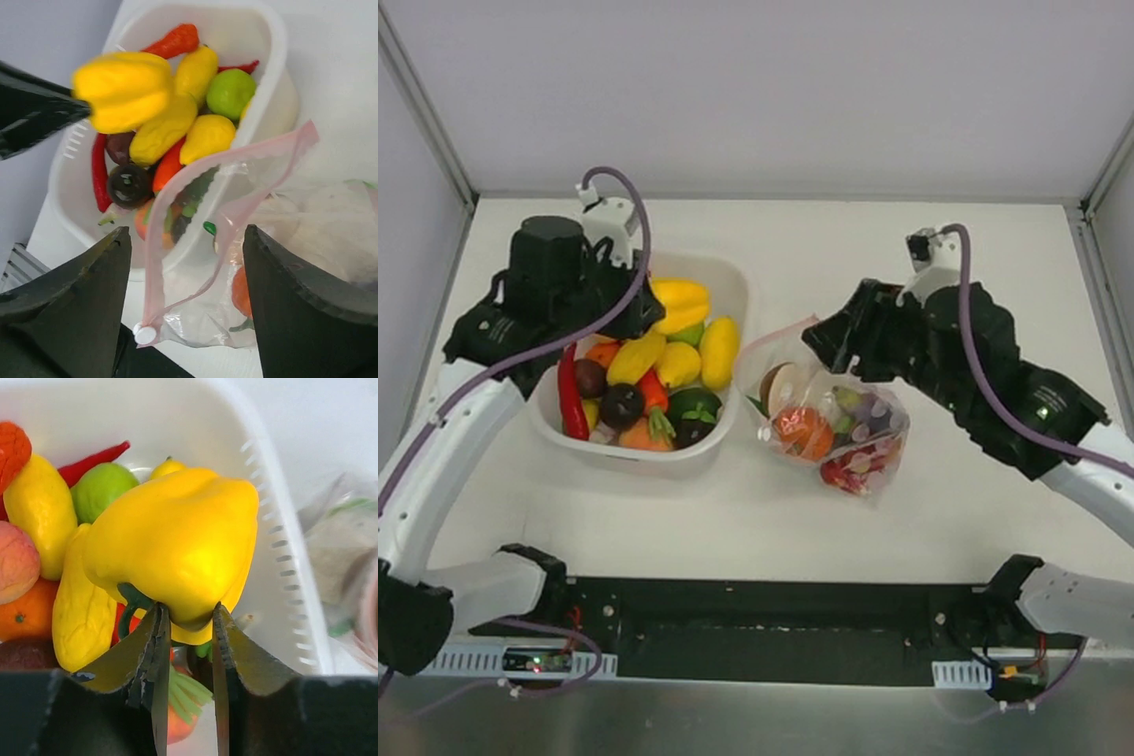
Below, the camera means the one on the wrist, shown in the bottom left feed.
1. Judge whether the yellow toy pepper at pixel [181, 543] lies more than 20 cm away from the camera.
Nope.
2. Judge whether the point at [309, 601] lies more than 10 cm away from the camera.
Yep.
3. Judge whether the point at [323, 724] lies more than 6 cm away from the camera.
Nope.
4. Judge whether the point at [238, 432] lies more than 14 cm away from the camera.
Yep.
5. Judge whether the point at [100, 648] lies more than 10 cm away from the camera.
Yep.
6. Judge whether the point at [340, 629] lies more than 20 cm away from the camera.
Yep.
